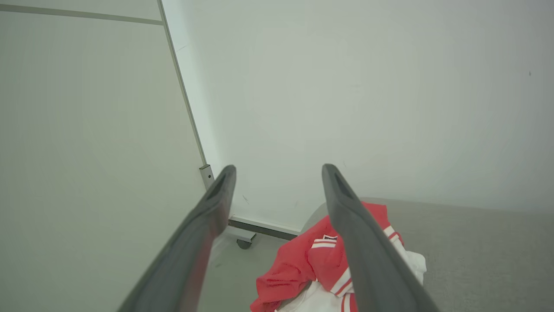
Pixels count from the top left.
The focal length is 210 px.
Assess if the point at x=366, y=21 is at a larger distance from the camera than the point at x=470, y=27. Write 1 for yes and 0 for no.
1
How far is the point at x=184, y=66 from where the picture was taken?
The point at x=184, y=66 sits about 80.8 centimeters away.
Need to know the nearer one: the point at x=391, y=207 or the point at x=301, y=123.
The point at x=391, y=207 is in front.
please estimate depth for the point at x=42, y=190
Looks like 48.4 centimeters.
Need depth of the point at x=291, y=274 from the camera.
Somewhere near 31.6 centimeters.
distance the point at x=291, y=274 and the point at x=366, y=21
About 61.8 centimeters apart.
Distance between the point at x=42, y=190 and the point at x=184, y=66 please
Best guess: 59.1 centimeters.
